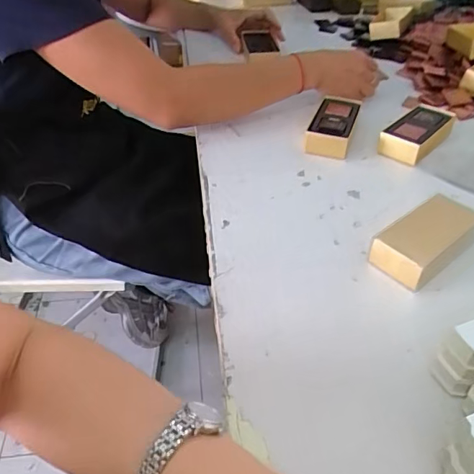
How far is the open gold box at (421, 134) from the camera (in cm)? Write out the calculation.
Endpoints: (388, 157), (444, 110)
True span ≈ 10.0 cm
Apparent span = √((444 − 388)² + (157 − 110)²) = 73 px
Focal length ≈ 460 px
Distance = focal length × true span ÷ apparent span = 460 × 10.0 ÷ 73 = 63.0 cm
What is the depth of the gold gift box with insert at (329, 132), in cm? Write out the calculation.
Endpoints: (339, 98), (322, 156)
True span ≈ 8.2 cm
Apparent span = √((339 − 322)² + (156 − 98)²) = 60 px
Distance = focal length × true span ÷ apparent span = 460 × 8.2 ÷ 60 = 62.9 cm
